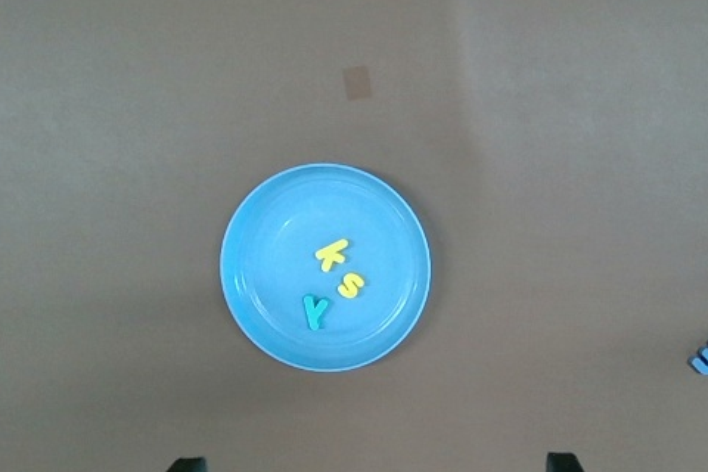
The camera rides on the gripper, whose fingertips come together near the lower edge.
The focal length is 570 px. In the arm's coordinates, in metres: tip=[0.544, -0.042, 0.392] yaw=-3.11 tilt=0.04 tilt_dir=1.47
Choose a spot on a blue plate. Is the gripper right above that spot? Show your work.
Blue plate: pixel (384, 258)
Where the gripper would land: (408, 262)
Offset right in the picture: about -0.023 m
Offset up in the picture: about 0.003 m
Picture right, in the arm's axes = (cos(yaw), sin(yaw)) = (cos(-3.11), sin(-3.11)) = (-1.000, -0.032)
Picture up, in the arm's axes = (-sin(yaw), cos(yaw)) = (0.032, -1.000)
Move = offset right * picture right + offset up * picture up = -0.023 * (-1.000, -0.032) + 0.003 * (0.032, -1.000) = (0.023, -0.002) m
Goal = tip + move = (0.544, -0.042) + (0.023, -0.002) = (0.567, -0.044) m
Distance to move = sqrt(0.023^2 + (-0.002)^2) = 0.023 m
Lined up (within 0.02 m)? 0.023 >= 0.02, so no
